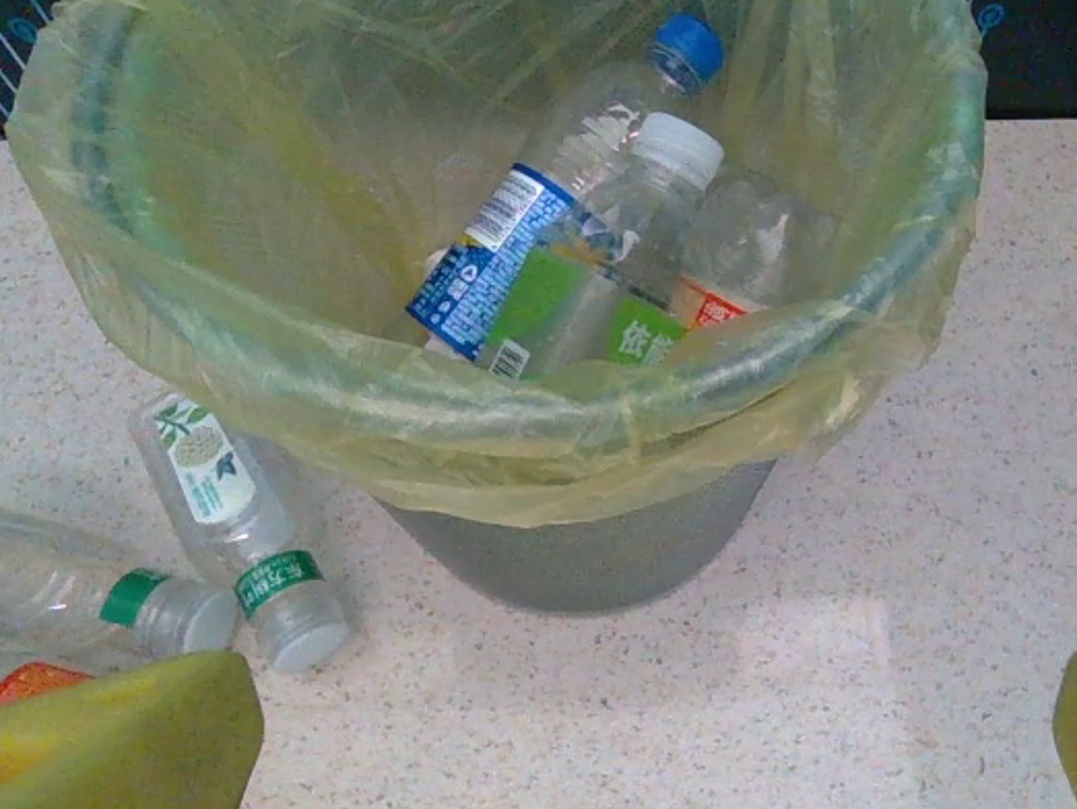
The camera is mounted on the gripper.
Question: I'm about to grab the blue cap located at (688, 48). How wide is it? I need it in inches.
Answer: 1.1 inches

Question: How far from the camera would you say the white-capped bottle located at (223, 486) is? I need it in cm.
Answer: 40.3 centimetres

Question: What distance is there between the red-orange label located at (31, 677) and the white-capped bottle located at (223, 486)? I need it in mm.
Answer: 114 millimetres

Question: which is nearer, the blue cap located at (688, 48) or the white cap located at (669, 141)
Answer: The white cap

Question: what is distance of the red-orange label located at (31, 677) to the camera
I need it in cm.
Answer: 36.3 centimetres

